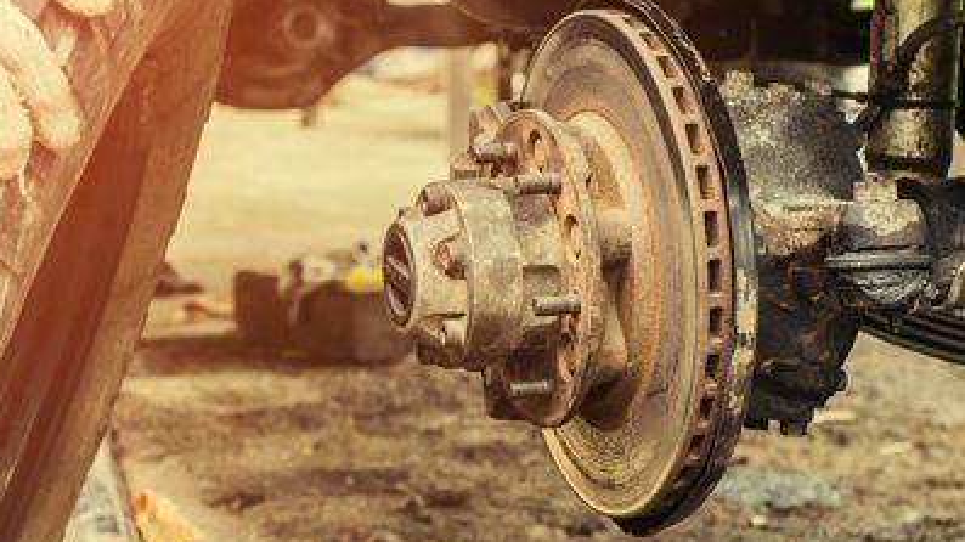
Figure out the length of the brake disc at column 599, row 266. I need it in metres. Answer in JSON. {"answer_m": 0.31}
